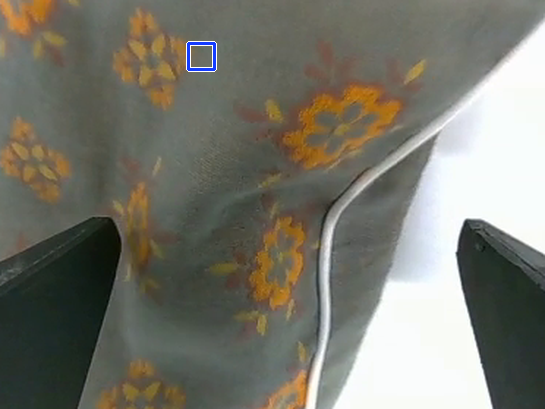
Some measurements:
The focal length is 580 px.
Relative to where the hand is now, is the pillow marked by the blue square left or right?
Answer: Left.
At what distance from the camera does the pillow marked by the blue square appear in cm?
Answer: Approx. 12 cm.
